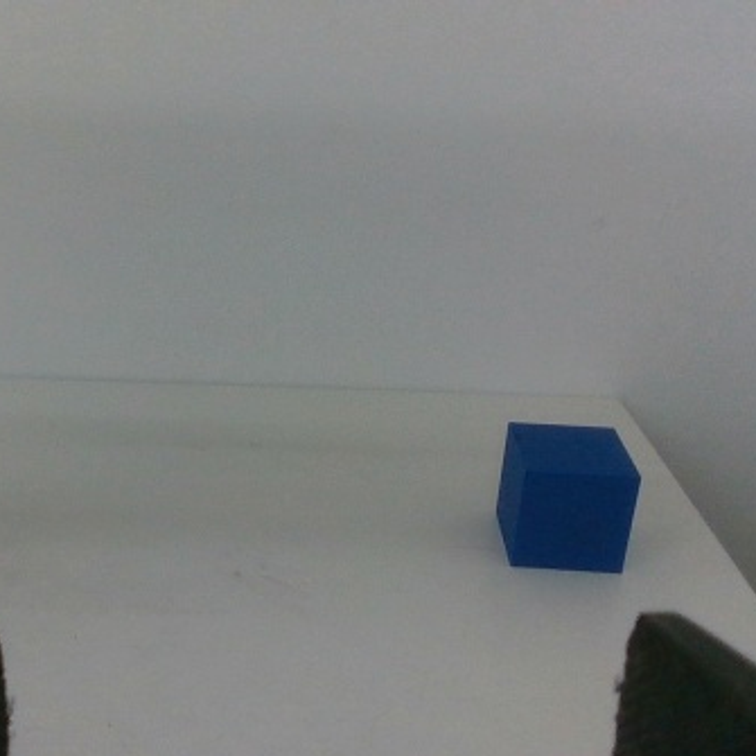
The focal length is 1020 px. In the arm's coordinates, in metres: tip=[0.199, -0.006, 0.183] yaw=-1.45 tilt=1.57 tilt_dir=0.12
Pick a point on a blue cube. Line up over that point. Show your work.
Blue cube: at (569, 497)
Where the gripper would land: below the picture
Error right in the picture: about 0.135 m
Error up in the picture: about 0.328 m
Picture right, in the arm's axes = (cos(yaw), sin(yaw)) = (cos(-1.45), sin(-1.45)) = (0.121, -0.993)
Picture up, in the arm's axes = (-sin(yaw), cos(yaw)) = (0.993, 0.121)
Move = error right * picture right + error up * picture up = 0.135 * (0.121, -0.993) + 0.328 * (0.993, 0.121) = (0.342, -0.094) m
Target = tip + move = (0.199, -0.006) + (0.342, -0.094) = (0.541, -0.100) m
Distance to move = sqrt(0.342^2 + (-0.094)^2) = 0.355 m
Lined up already (within 0.02 m)? 0.355 >= 0.02, so no
